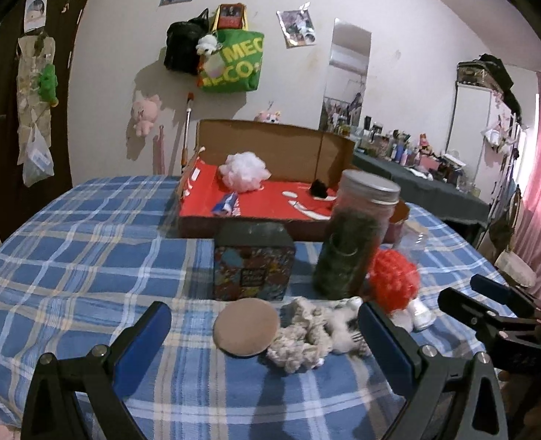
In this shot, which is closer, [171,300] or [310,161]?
[171,300]

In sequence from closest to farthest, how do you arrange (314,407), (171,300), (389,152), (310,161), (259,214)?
(314,407), (171,300), (259,214), (310,161), (389,152)

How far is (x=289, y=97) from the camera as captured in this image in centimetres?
126.0

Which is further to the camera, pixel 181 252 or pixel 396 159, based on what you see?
pixel 396 159

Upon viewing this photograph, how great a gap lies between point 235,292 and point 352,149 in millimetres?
451

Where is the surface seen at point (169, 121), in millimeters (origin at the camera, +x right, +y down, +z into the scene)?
(-610, -615, 1195)

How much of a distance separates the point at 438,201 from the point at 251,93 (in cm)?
122.8

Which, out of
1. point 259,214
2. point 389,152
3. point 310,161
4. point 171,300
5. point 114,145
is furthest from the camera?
point 389,152

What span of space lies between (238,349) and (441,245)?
463mm

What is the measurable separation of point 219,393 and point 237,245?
0.11m

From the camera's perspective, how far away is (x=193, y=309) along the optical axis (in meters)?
0.18

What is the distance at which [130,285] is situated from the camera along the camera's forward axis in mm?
190

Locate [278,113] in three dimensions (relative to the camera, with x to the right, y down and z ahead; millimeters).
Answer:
(51, -649, 1273)

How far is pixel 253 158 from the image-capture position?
1.460 ft

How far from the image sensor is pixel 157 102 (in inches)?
43.39

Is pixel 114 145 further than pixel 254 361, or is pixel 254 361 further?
pixel 114 145

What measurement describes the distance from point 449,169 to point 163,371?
6.081 ft

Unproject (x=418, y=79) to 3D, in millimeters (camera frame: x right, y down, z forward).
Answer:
(1187, -1154, 1266)

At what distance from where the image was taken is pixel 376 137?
123.1 centimetres

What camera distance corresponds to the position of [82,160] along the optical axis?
1.15 m

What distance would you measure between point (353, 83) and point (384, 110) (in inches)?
12.47

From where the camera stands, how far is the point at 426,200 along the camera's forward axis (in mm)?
938

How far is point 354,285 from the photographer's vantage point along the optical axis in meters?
0.21
